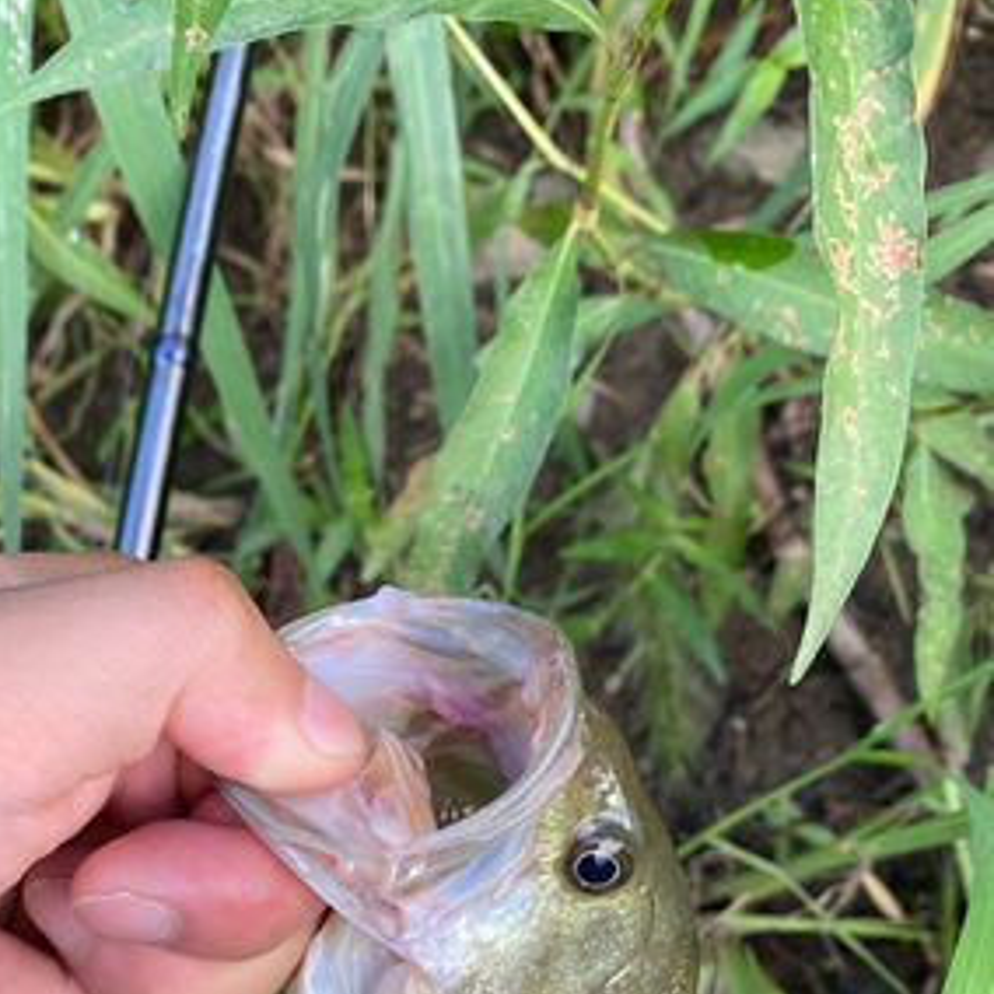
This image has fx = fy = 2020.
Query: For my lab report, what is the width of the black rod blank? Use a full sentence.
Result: The breadth of the black rod blank is about 0.3 in.
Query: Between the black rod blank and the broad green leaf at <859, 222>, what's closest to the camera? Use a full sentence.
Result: Between the black rod blank and the broad green leaf at <859, 222>, the one closer to the camera is the broad green leaf.
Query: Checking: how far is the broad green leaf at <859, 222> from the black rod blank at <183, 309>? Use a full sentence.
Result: Measured in 3D, the distance from the broad green leaf at <859, 222> to the black rod blank at <183, 309> is 6.5 in.
